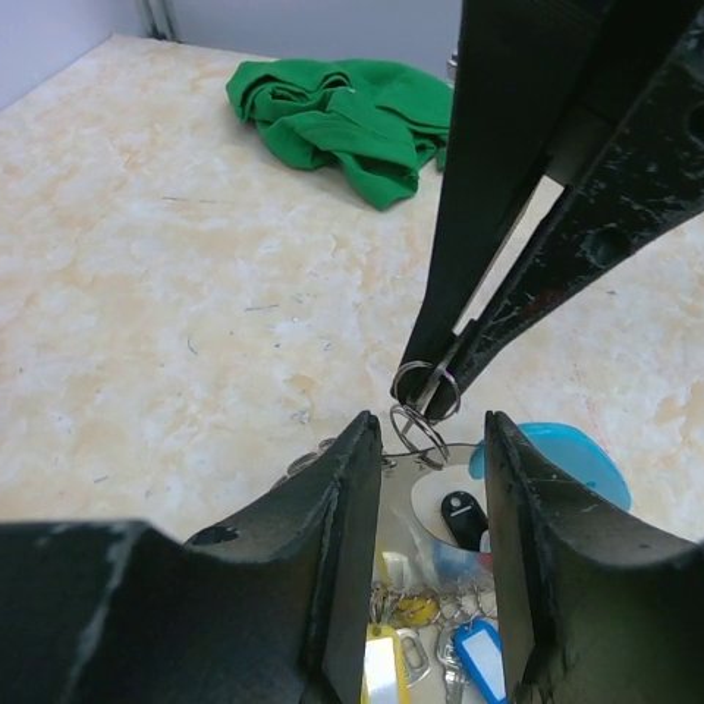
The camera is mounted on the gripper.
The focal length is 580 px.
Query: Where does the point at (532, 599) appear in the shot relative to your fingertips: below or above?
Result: below
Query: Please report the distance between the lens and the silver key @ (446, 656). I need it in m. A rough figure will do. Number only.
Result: 0.27
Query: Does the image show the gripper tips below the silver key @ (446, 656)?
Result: no
